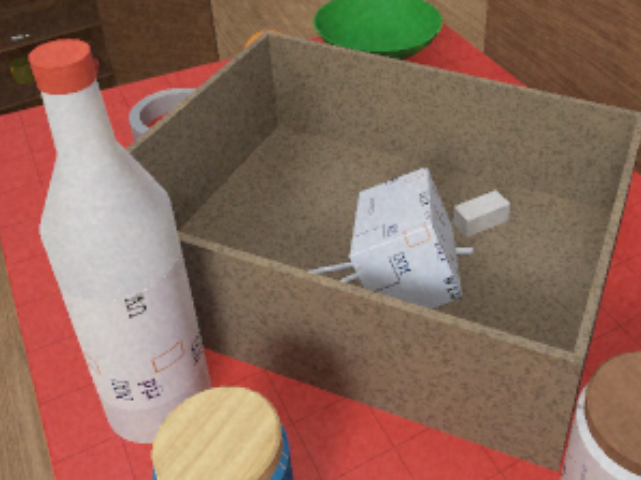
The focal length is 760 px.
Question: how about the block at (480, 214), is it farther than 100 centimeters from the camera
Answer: No.

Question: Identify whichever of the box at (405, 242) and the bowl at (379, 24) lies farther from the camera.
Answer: The bowl.

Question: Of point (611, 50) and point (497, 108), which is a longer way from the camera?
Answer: Point (611, 50).

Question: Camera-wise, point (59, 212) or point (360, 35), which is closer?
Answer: Point (59, 212).

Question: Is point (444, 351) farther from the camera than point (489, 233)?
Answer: No.

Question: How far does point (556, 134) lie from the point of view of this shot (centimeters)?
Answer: 71.1 centimeters.

